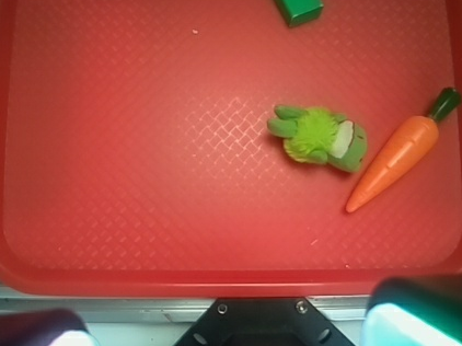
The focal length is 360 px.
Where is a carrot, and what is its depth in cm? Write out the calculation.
Position in the image: (396, 161)
Edge pixels: (345, 208), (459, 94)
Apparent size = √((459 − 345)² + (208 − 94)²) = 161 px
Physical size ≈ 12.9 cm
Distance = focal length × physical size ÷ apparent size = 360 × 12.9 ÷ 161 = 28.8 cm
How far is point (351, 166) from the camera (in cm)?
26.4
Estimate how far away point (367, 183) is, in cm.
27.5
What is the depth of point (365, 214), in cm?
28.8
